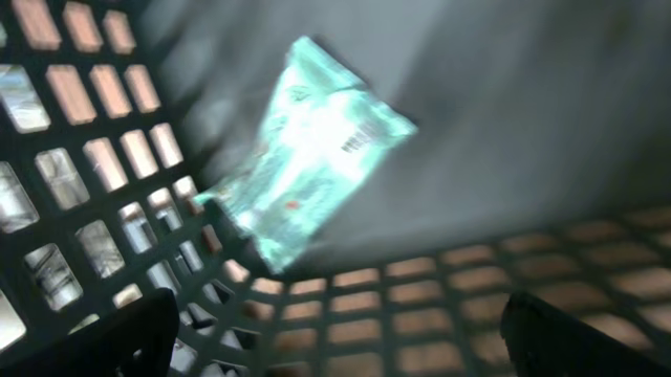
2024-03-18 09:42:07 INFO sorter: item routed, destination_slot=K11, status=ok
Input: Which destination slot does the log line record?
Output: Slot K11
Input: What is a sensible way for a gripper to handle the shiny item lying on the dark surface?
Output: Pinch it gently, without tearing it.
Input: What distance is the pale teal packet near [309, 147] from the camera at?
Output: 20.3 centimeters
Input: Which is at less depth: pixel [186, 301] or pixel [215, 138]?
Output: pixel [186, 301]
Input: How far away from the viewer does pixel [249, 239] sit?
Output: 24.6 centimeters
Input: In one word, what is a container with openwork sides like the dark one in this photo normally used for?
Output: Storage
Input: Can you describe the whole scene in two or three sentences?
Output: A shiny, pale teal and white packet lies on a dark surface, next to black lattice walls with rectangular openings. Brownish and bright patches show through the holes. Two dark gripper tips poke in at the bottom edge, and the picture is somewhat blurry.
Input: Estimate depth: the latticed wall near [94, 179].
Output: 16.5 centimeters
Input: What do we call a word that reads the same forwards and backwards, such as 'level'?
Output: A word that reads the same in both directions is called a palindrome.
